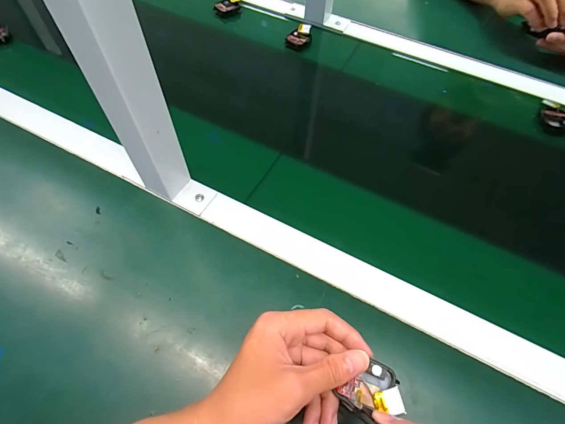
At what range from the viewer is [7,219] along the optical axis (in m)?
0.38

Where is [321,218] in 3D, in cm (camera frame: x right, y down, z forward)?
(5.1, 0.9, 42.9)

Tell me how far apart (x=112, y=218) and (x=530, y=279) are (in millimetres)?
477

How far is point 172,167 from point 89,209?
0.12 m

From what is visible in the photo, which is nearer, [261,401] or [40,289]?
[261,401]

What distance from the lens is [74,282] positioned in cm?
34.3

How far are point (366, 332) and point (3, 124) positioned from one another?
53.8cm

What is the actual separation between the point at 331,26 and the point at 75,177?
0.49 metres

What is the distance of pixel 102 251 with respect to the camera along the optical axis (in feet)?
1.19

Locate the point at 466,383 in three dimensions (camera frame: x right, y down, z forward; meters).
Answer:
(0.172, 0.160, 0.308)

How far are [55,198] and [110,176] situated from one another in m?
0.07

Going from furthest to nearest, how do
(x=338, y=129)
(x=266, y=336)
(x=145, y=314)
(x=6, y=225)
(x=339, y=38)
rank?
(x=338, y=129) > (x=339, y=38) > (x=6, y=225) > (x=145, y=314) > (x=266, y=336)

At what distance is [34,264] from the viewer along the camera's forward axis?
1.147ft

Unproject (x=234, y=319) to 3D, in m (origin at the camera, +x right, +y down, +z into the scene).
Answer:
(-0.048, 0.107, 0.329)

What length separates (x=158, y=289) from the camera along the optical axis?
343 mm

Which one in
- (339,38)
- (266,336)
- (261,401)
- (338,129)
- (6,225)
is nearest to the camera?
(261,401)

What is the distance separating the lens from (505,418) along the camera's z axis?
29.4 cm

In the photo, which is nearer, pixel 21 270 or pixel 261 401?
pixel 261 401

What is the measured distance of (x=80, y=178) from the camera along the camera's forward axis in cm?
41.0

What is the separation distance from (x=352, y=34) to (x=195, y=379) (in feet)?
1.96

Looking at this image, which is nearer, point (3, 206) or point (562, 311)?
point (562, 311)

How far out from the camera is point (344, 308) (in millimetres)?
335

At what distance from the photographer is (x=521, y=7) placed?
53.4 centimetres
